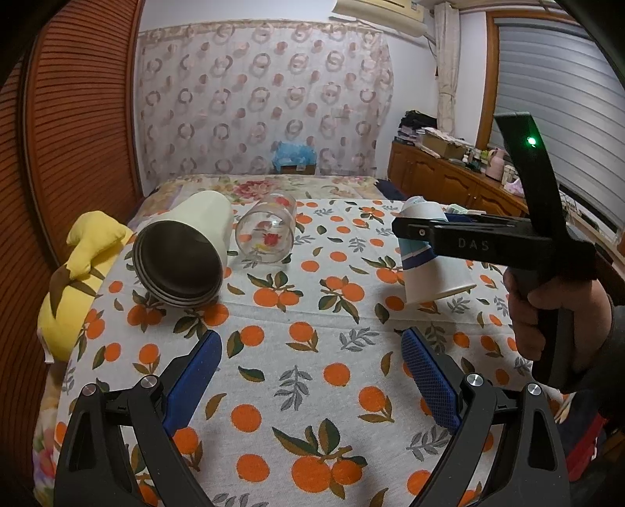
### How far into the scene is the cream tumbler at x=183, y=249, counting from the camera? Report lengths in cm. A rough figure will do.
24 centimetres, roughly.

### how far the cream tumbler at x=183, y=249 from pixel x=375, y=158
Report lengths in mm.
Around 2385 millimetres.

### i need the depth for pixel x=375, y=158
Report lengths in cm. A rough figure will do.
The camera is 222 centimetres from pixel x=375, y=158.

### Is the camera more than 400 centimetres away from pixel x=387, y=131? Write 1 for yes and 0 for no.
0

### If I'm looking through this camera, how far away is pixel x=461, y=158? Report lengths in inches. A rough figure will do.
61 inches.

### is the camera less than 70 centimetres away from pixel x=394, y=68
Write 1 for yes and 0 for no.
0

